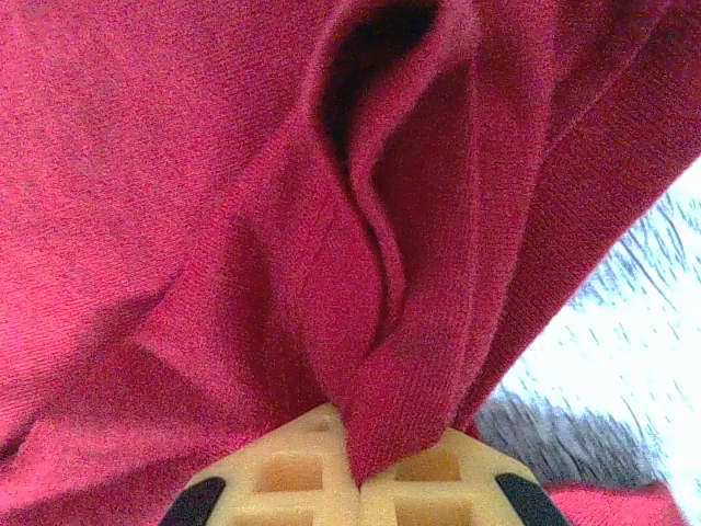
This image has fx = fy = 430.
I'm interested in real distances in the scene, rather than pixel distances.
straight-line distance the spot at x=561, y=311 to the spot at x=30, y=229 - 11 centimetres
depth of the spot at x=466, y=298 - 8 centimetres
distance from the spot at x=482, y=334 to the spot at x=249, y=362 - 5 centimetres
the spot at x=30, y=229 range from camera - 9 centimetres
